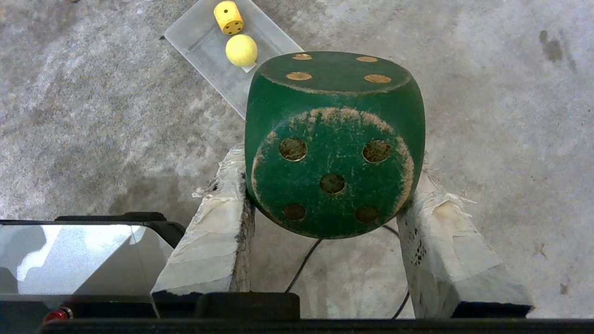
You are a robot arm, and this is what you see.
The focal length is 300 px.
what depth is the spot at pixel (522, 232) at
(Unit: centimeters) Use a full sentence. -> The spot at pixel (522, 232) lies at roughly 62.0 cm from the camera.
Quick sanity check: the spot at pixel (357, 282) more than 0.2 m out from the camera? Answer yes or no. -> yes
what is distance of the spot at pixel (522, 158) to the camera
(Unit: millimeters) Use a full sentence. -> Along the camera's viewing axis, the spot at pixel (522, 158) is 630 mm out.
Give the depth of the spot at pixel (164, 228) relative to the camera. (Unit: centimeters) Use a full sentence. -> Along the camera's viewing axis, the spot at pixel (164, 228) is 41.0 cm out.
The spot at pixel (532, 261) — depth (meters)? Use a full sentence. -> Seen from the camera, the spot at pixel (532, 261) lies at a depth of 0.614 m.
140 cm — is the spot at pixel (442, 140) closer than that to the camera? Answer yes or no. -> yes
